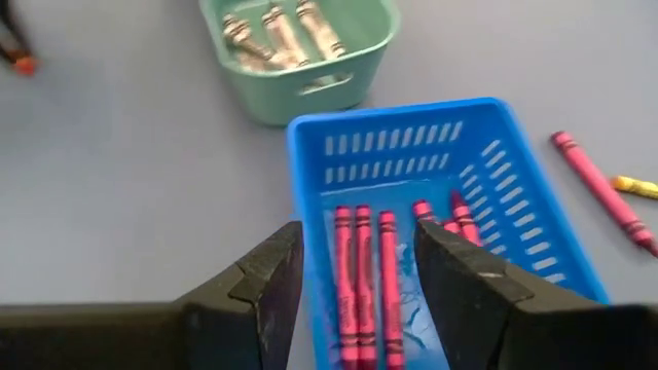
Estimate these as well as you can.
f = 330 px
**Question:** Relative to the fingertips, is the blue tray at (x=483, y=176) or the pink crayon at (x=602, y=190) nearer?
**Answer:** the blue tray

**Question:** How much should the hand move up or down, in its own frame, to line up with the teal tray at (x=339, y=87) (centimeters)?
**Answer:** up 3.9 cm

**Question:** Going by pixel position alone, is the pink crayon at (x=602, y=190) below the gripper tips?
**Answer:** no

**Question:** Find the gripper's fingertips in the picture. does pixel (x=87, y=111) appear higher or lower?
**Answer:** higher

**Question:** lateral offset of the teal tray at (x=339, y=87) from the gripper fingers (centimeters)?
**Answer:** left 0.3 cm

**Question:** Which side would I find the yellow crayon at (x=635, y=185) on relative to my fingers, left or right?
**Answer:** right

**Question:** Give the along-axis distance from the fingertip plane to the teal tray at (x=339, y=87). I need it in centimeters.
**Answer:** 11.3 cm

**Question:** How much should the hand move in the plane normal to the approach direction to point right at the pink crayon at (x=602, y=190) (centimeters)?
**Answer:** right 16.0 cm and down 2.0 cm

